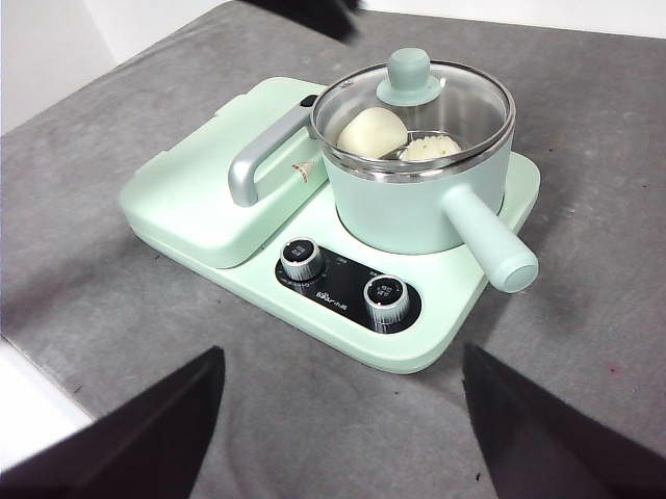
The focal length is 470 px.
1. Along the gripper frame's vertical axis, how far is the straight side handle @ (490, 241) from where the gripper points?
The gripper's vertical error to the straight side handle @ (490, 241), expressed in its own frame, is 3.5 cm down.
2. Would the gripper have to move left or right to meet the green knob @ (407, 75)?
Right for the green knob @ (407, 75).
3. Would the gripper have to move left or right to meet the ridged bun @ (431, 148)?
Right for the ridged bun @ (431, 148).
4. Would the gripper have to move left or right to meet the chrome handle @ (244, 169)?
Left for the chrome handle @ (244, 169).
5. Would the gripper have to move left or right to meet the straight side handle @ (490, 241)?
Right for the straight side handle @ (490, 241).
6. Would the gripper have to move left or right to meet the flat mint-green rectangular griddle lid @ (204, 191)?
Left for the flat mint-green rectangular griddle lid @ (204, 191).
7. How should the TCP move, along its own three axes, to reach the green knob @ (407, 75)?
Measured from the fingertips in the end effector's frame, the green knob @ (407, 75) lies 4.8 cm to the right, 6.6 cm up and 26.2 cm forward.
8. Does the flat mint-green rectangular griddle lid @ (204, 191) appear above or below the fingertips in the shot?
In the shot, the flat mint-green rectangular griddle lid @ (204, 191) is above the fingertips.
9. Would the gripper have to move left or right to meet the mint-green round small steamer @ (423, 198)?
Right for the mint-green round small steamer @ (423, 198).
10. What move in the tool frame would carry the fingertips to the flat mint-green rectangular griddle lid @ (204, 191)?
The hand-frame displacement from the fingertips to the flat mint-green rectangular griddle lid @ (204, 191) is 12.8 cm to the left, 3.8 cm down and 32.5 cm forward.
